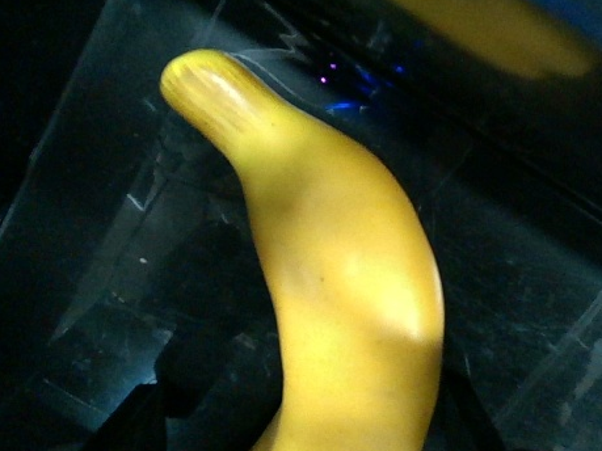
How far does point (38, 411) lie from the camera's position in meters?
0.164

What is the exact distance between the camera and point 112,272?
14.7 cm

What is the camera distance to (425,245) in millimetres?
113

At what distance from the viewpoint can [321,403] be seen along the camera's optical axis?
0.108 metres

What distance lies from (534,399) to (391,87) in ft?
0.321

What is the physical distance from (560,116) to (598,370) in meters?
0.085

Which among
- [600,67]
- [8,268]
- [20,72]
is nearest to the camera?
[600,67]

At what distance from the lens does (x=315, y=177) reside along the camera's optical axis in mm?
105

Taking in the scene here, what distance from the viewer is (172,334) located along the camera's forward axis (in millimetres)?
151

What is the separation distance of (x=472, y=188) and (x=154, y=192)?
3.29 inches

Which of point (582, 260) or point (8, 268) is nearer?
point (582, 260)

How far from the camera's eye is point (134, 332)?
0.498 ft

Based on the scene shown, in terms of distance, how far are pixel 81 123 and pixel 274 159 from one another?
59 millimetres

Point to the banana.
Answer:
[335, 278]

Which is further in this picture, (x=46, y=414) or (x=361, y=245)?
(x=46, y=414)

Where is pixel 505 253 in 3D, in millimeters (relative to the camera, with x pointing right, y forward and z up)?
(54, 131, -7)

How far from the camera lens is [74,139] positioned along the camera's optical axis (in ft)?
0.448

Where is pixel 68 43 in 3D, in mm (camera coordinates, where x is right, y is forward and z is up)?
(-56, 126, 44)
